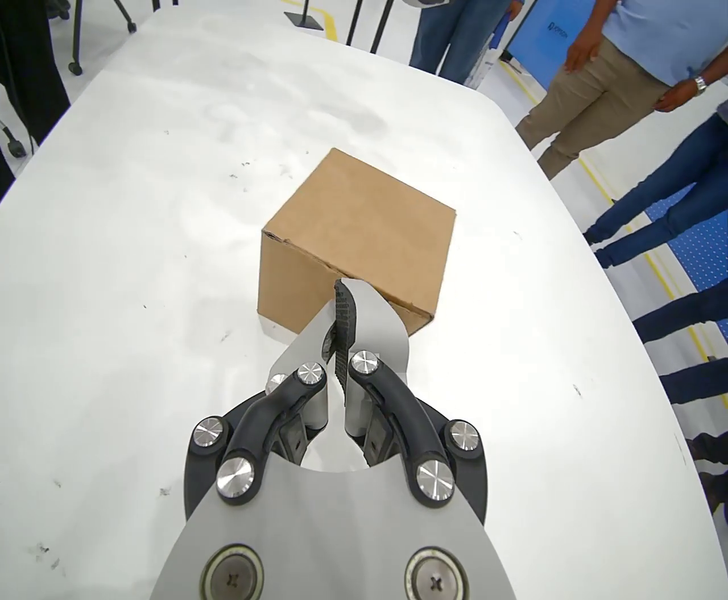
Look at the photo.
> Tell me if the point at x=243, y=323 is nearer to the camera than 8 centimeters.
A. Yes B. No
B
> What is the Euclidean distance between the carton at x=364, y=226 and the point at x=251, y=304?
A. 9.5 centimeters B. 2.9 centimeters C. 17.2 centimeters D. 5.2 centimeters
A
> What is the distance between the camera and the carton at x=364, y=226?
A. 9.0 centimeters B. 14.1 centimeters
B
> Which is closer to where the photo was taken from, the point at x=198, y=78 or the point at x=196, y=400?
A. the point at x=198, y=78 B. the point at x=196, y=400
B
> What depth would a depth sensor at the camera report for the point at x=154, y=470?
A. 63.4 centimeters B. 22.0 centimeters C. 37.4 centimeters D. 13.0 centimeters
D
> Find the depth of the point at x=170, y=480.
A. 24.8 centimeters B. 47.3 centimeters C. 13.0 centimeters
C
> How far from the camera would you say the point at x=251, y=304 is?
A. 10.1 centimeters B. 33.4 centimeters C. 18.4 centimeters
C
